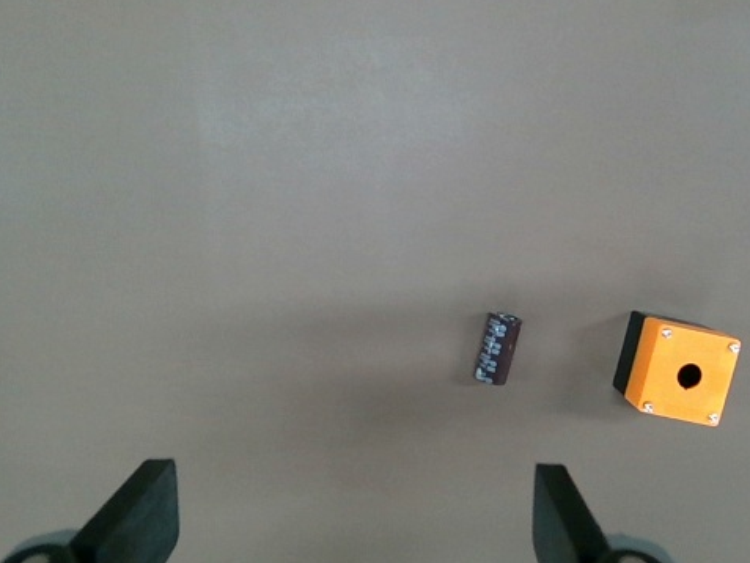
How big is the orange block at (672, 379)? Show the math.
Physical size ≈ 8.1 cm
Edge pixels: (664, 415), (687, 322)
Apparent size = √((687 − 664)² + (415 − 322)²) = 96 px
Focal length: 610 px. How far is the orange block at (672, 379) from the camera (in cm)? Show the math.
Distance from the camera = focal length × physical size ÷ apparent size = 610 × 8.1 ÷ 96 = 51.5 cm
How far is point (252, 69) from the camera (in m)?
0.534
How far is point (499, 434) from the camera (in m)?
0.576
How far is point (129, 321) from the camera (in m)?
0.559
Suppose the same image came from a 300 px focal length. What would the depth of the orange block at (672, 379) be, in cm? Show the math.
Distance from the camera = focal length × physical size ÷ apparent size = 300 × 8.1 ÷ 96 = 25.3 cm
